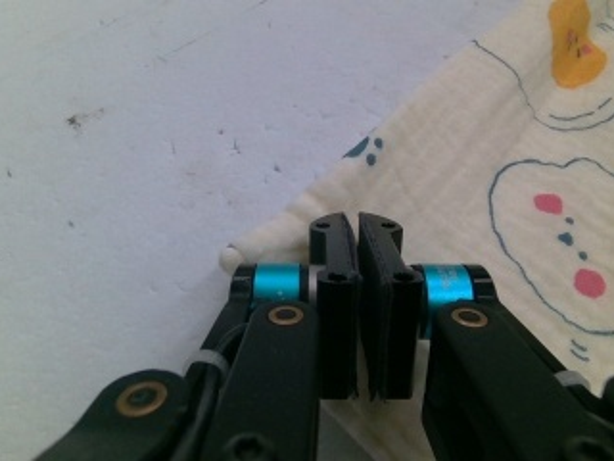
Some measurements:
Question: The surface at (x=233, y=70) and the cloth at pixel (x=574, y=193): which is further from the camera?
A. the surface at (x=233, y=70)
B. the cloth at pixel (x=574, y=193)
Answer: A

Question: The cloth at pixel (x=574, y=193) to the surface at (x=179, y=41), how far?
A. 15.5 centimetres
B. 30.2 centimetres
Answer: A

Question: Can you estimate how far the surface at (x=538, y=141) is from the surface at (x=233, y=70)?
A. 6.1 centimetres
B. 11.3 centimetres
Answer: B

Question: What depth does the camera see the surface at (x=98, y=47) at?
A. 3.5 centimetres
B. 10.0 centimetres
C. 5.9 centimetres
D. 16.9 centimetres
Answer: D

Question: Could you work out the distance between the surface at (x=378, y=252) and the surface at (x=595, y=252)?
A. 5.9 centimetres
B. 12.4 centimetres
Answer: A

